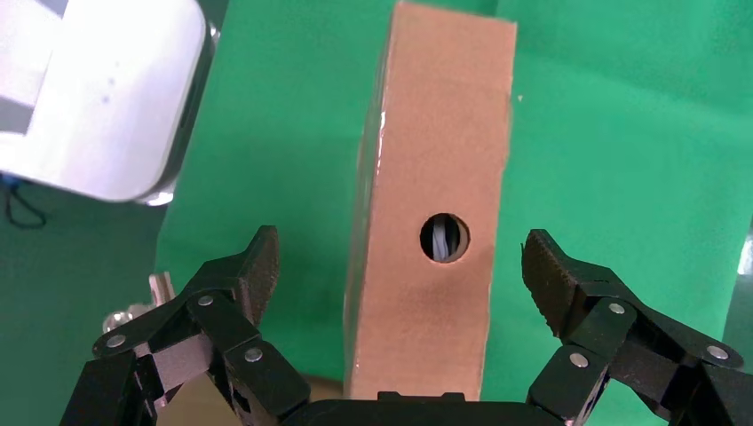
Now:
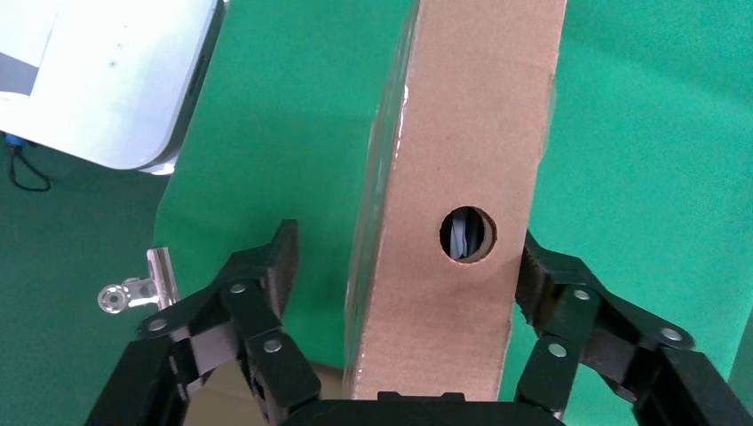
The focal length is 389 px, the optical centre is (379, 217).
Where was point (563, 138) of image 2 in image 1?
[540, 147]
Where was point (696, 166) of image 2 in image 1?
[665, 165]
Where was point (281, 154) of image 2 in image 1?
[275, 177]
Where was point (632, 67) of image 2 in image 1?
[598, 77]
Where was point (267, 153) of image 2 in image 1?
[262, 176]
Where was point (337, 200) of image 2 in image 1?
[332, 217]
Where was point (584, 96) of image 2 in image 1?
[557, 106]
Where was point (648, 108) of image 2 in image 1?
[616, 115]
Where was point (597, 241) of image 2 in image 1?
[580, 241]
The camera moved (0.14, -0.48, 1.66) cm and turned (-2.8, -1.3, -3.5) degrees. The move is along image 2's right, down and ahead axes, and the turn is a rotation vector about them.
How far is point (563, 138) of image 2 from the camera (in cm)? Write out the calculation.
In image 1: (540, 147)
Lens distortion: small
With the camera's turn undone = (540, 147) rotated by (2.8, 1.3, 3.5) degrees = (557, 137)
Disparity in x = 557 - 563 = -6 px, too small to triangulate
Estimated depth ~ 36.0 cm
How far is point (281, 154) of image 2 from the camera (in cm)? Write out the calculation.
In image 1: (275, 177)
Lens distortion: small
With the camera's turn undone = (275, 177) rotated by (2.8, 1.3, 3.5) degrees = (287, 152)
Disparity in x = 287 - 281 = 6 px, too small to triangulate
Estimated depth ~ 34.2 cm
